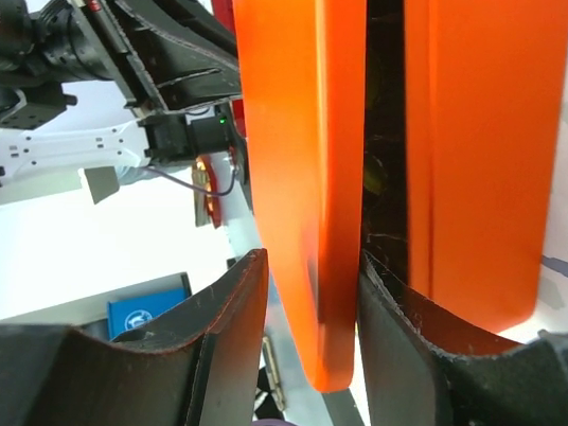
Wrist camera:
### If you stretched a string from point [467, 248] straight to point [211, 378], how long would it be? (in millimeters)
109mm

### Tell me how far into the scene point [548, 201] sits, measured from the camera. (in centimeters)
14.6cm

